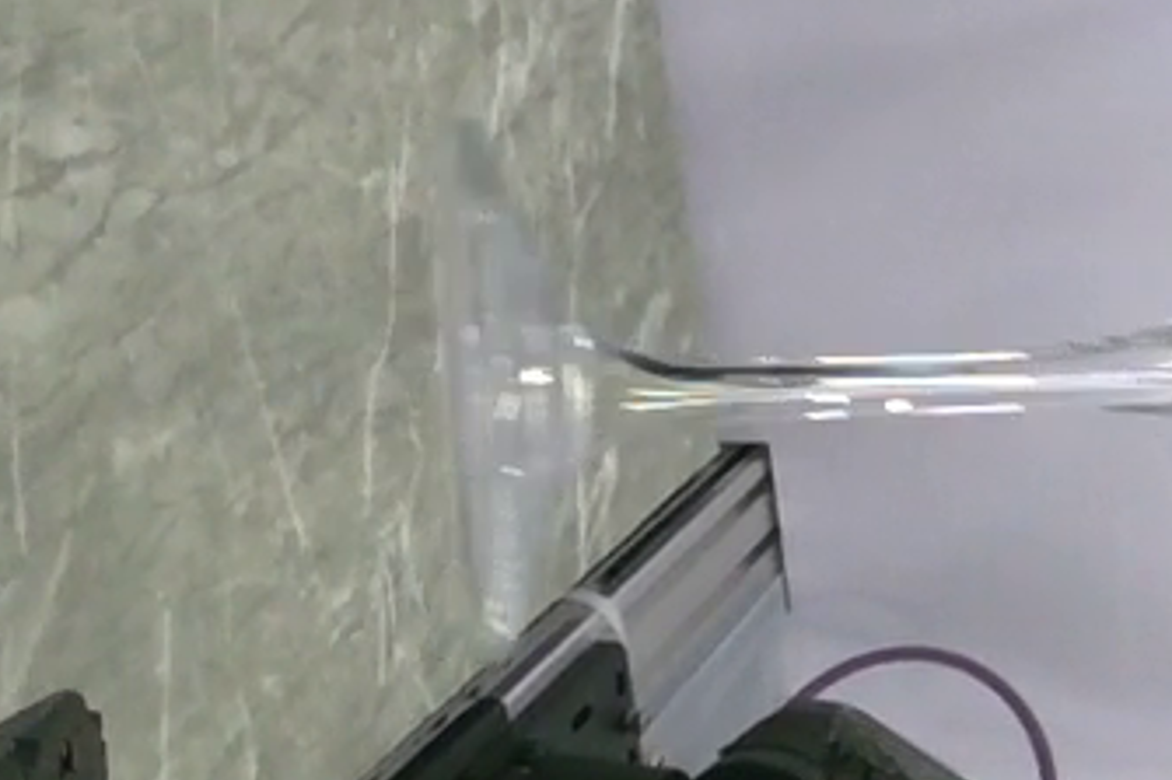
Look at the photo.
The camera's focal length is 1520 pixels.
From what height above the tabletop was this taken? It's 28.0 centimeters up.
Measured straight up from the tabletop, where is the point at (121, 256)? It's 0.0 centimeters up.
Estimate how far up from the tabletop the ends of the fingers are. The drop is 20.0 centimeters.
